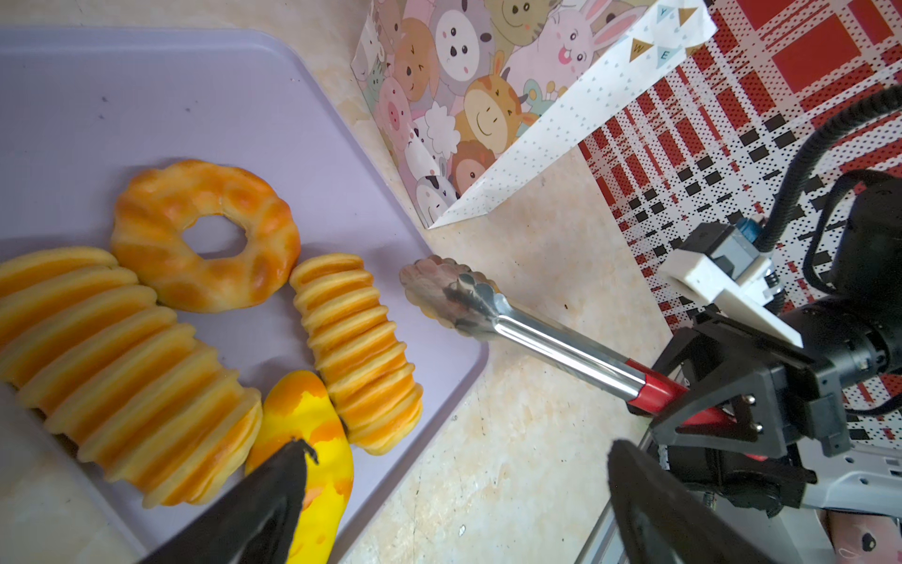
### Please give the horizontal and the vertical move that line up the jaws with the yellow bun at [170, 196].
(A) 18.3 cm to the left, then 4.0 cm up
(B) 18.3 cm to the right, then 4.0 cm up
(C) 18.3 cm to the left, then 4.0 cm down
(D) 18.3 cm to the right, then 4.0 cm down
(A)

### Measure the sideways offset of the ribbed fake bread loaf at [364, 369] from the jaws.
(A) 6.4 cm to the left
(B) 6.4 cm to the right
(A)

### Project the fingertip-to-yellow bun at [170, 196] vector onto the approach axis: how long is it?
(A) 14.6 cm
(B) 22.6 cm
(C) 9.4 cm
(A)

### What's the remaining forward stroke to the ribbed fake bread loaf at [364, 369]?
(A) 11.3 cm
(B) 6.5 cm
(A)

